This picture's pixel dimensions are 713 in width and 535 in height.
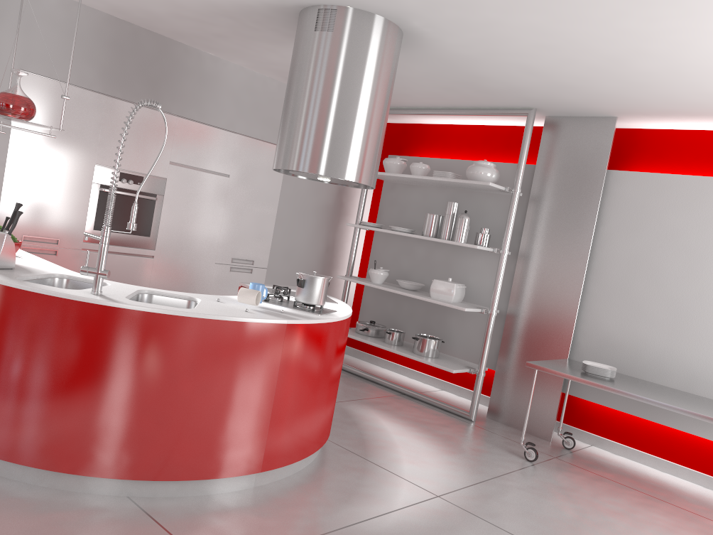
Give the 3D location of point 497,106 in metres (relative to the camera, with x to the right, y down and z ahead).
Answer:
(1.18, -1.34, 5.25)

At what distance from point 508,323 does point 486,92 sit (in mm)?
1907

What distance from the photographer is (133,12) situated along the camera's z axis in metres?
4.43

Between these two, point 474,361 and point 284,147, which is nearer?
point 284,147

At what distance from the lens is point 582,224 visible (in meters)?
4.97

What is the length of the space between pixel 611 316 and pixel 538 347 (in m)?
0.63

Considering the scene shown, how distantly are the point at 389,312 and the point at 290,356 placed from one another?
3185mm

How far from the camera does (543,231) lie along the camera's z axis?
17.0ft

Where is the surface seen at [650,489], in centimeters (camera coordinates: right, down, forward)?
(201, 152, 430)

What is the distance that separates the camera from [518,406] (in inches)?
205

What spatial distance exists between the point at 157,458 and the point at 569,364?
3.08 metres

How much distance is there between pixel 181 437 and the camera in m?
2.89

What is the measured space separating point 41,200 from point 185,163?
1186mm

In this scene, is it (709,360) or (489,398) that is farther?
(489,398)

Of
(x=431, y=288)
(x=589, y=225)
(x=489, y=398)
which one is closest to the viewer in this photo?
(x=589, y=225)

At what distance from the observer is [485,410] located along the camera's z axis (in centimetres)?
565

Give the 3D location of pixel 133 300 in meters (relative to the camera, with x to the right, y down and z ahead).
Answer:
(-1.10, 0.16, 3.11)

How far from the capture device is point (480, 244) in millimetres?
5278

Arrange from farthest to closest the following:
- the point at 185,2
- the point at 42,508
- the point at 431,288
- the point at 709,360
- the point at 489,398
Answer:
the point at 489,398 → the point at 431,288 → the point at 709,360 → the point at 185,2 → the point at 42,508

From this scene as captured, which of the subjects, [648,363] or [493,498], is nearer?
[493,498]

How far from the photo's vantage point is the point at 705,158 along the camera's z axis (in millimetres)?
4751

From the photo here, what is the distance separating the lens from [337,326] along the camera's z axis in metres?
3.53

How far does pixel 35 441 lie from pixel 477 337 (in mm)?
3769
